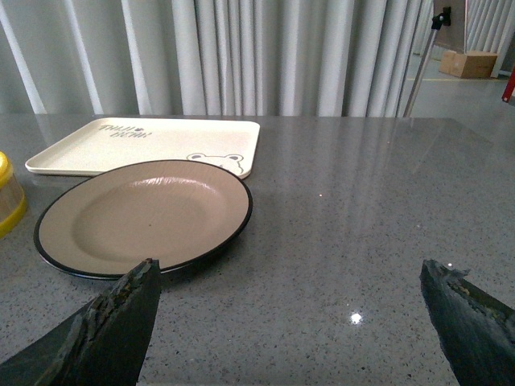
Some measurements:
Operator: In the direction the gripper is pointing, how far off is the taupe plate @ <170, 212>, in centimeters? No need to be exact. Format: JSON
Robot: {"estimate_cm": 25}
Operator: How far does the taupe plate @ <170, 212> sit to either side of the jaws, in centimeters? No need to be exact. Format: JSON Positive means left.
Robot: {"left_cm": 11}
